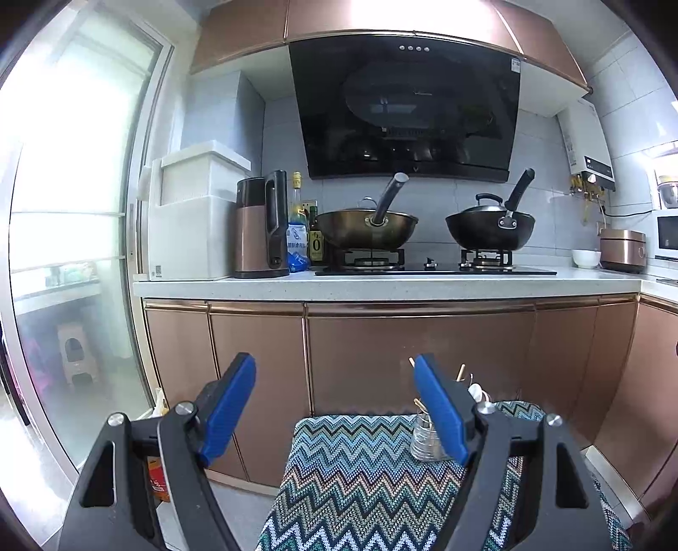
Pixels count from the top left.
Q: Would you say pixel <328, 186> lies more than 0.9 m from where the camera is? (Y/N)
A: Y.
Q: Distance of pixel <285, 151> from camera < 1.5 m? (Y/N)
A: Y.
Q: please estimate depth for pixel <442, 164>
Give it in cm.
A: 95.0
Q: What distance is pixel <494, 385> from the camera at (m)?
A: 0.547
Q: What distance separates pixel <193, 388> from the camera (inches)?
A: 25.9
